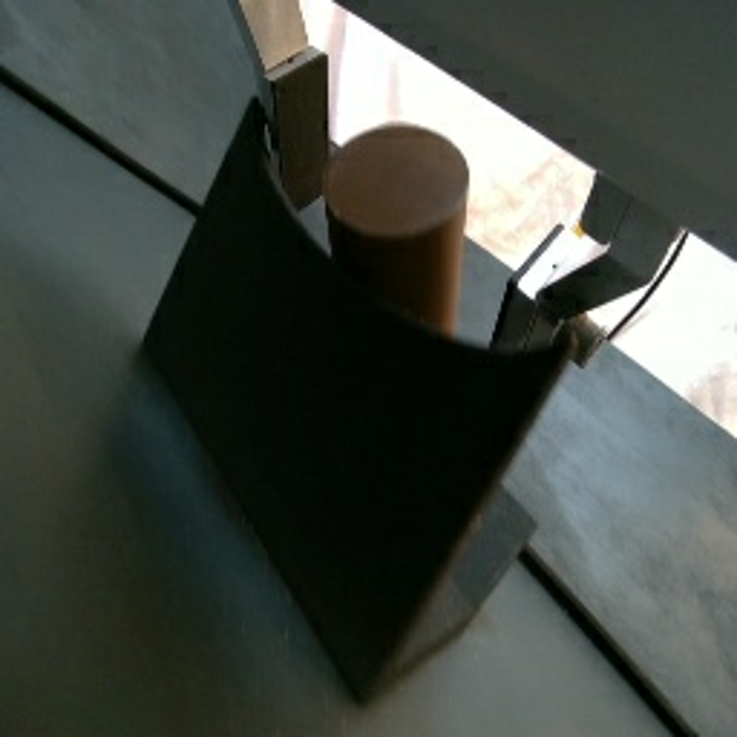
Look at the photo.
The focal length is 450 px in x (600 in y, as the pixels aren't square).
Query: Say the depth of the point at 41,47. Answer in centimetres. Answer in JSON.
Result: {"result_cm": 31.5}
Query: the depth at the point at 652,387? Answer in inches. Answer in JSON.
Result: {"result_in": 15.1}
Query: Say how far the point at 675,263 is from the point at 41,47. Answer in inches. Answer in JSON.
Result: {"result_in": 22.9}
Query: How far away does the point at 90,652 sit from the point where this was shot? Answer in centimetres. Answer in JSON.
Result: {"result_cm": 6.9}
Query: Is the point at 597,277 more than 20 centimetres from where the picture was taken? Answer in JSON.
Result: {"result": false}
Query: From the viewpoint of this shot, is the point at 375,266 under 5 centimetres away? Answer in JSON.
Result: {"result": false}
